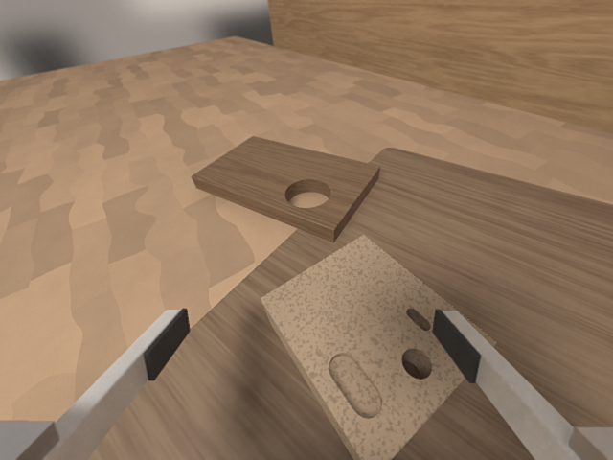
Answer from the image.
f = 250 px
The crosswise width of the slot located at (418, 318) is 5 millimetres.
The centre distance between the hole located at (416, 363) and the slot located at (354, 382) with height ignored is 26 millimetres.
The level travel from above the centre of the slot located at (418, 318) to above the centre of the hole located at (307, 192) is 126 millimetres.
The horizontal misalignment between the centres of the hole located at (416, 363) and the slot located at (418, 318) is 19 millimetres.
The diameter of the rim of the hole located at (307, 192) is 38 millimetres.
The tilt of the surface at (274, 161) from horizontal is 0°.
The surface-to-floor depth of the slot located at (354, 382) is 4 millimetres.
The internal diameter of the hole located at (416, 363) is 11 millimetres.
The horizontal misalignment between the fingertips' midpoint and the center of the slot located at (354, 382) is 25 millimetres.
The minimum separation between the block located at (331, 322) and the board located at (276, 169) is 25 millimetres.
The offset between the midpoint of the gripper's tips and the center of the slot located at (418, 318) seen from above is 47 millimetres.
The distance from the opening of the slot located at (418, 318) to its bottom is 6 millimetres.
